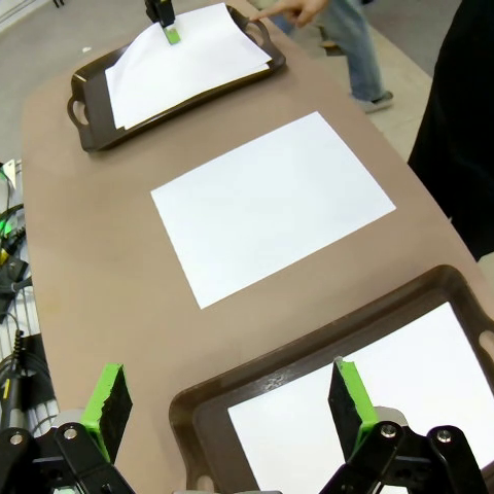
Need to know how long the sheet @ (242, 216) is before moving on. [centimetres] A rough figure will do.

close to 30 cm

